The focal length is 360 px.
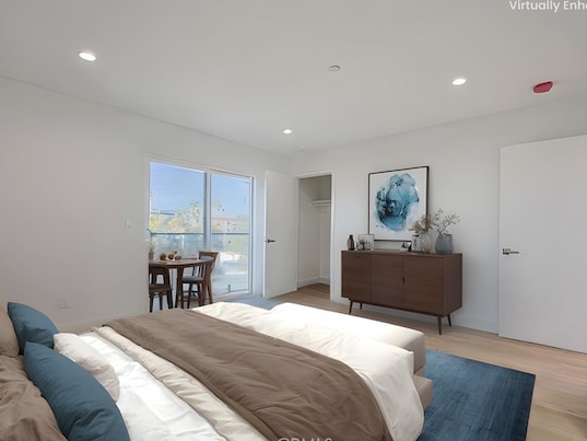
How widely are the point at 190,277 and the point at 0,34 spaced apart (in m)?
2.90

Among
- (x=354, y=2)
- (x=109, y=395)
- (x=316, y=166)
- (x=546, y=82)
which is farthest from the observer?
(x=316, y=166)

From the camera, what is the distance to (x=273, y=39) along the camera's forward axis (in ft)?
8.21

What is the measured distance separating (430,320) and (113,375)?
3.76 metres

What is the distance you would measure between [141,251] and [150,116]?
5.15 feet

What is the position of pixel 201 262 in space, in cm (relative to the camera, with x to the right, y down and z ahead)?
(-110, 50, 423)

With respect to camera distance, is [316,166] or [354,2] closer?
[354,2]

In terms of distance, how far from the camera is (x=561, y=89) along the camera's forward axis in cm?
329

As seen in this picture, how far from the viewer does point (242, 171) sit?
5344mm

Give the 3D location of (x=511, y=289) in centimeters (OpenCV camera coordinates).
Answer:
(224, 71, 373)

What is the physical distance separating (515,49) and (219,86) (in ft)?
7.80

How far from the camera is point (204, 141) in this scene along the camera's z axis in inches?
189

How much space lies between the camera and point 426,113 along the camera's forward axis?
3.90 m

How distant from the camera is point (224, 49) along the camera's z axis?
263cm

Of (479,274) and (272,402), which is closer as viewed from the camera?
(272,402)

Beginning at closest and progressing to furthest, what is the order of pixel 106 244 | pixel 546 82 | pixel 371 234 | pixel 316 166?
pixel 546 82 < pixel 106 244 < pixel 371 234 < pixel 316 166

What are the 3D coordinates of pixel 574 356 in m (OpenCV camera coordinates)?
(2.55, 1.23, 3.30)

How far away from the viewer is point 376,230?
481 cm

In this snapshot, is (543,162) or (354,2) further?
(543,162)

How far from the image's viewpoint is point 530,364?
10.1ft

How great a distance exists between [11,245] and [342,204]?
391 cm

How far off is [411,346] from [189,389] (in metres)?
1.44

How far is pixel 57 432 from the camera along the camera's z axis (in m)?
1.07
